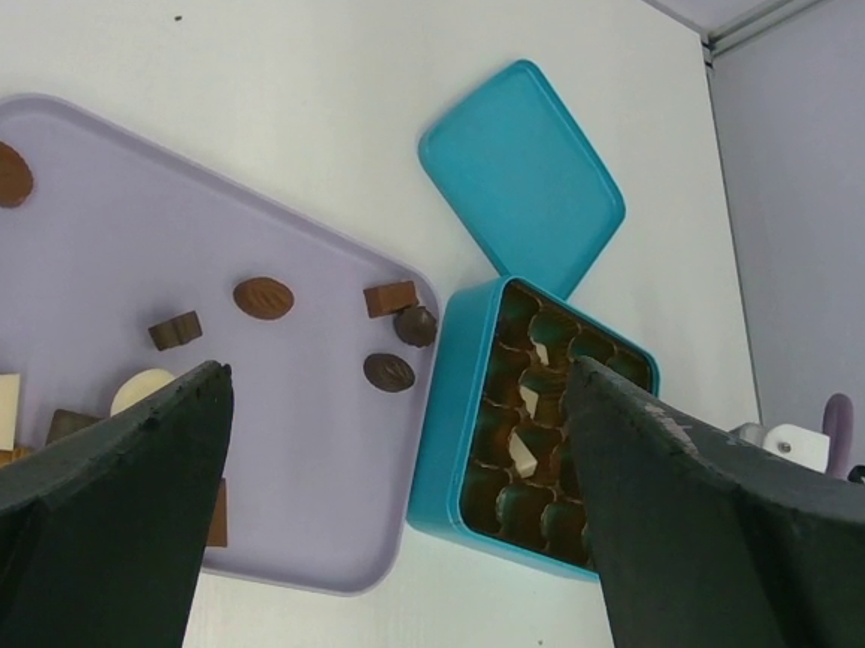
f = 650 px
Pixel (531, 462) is 0.035 metres above the tabletop.
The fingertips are 0.253 metres off the tabletop.
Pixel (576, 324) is 0.049 metres above the tabletop.
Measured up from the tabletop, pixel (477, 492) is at 0.038 metres.
